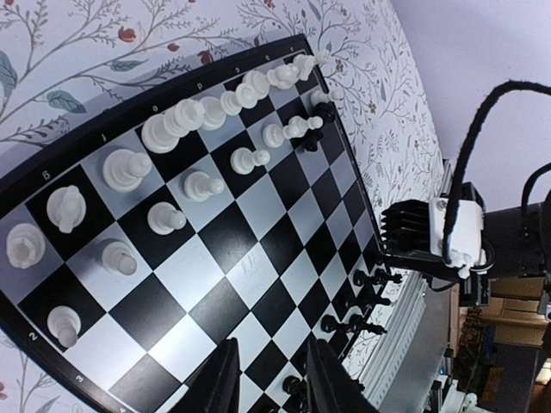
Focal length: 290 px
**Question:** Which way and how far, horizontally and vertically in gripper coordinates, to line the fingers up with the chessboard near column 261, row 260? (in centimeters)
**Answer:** It's 0.8 centimeters left and 2.6 centimeters down.

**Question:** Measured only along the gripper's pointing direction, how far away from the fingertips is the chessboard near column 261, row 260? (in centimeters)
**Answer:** About 8.9 centimeters along the axis.

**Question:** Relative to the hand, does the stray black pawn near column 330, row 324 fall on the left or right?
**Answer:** I'd say right.

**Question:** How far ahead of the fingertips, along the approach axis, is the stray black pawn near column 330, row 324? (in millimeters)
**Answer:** Approximately 99 millimeters.

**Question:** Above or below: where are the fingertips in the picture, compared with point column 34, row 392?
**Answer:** The fingertips appear above point column 34, row 392 in the picture.

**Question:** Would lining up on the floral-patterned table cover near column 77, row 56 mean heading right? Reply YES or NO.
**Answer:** NO.

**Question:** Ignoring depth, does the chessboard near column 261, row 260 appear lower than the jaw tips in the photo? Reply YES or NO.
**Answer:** NO.

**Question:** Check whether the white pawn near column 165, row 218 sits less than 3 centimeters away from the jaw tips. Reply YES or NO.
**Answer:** NO.

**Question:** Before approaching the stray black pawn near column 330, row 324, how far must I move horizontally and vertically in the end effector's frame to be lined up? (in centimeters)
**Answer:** Shift 4.7 centimeters right and 10.3 centimeters down.

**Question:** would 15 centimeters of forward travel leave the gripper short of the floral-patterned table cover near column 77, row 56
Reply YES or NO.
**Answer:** NO.

